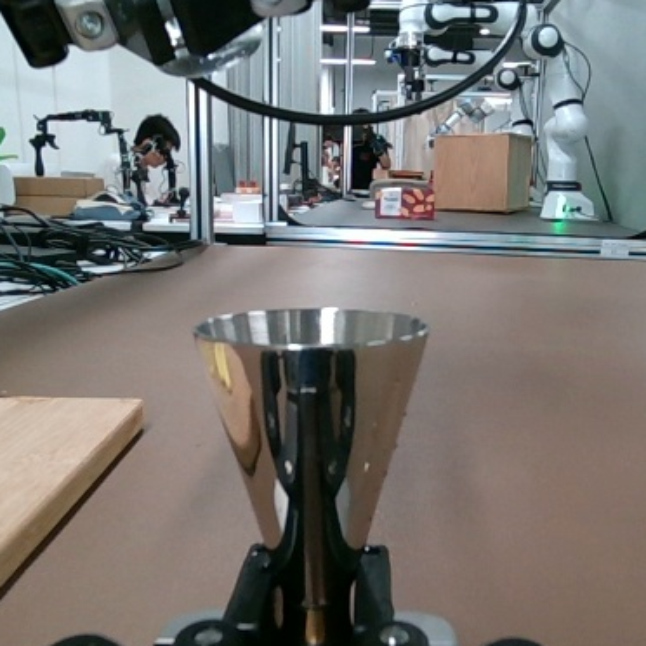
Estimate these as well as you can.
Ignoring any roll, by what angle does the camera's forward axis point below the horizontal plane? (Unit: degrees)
13
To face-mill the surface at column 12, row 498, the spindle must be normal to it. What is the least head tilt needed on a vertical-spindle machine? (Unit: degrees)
0
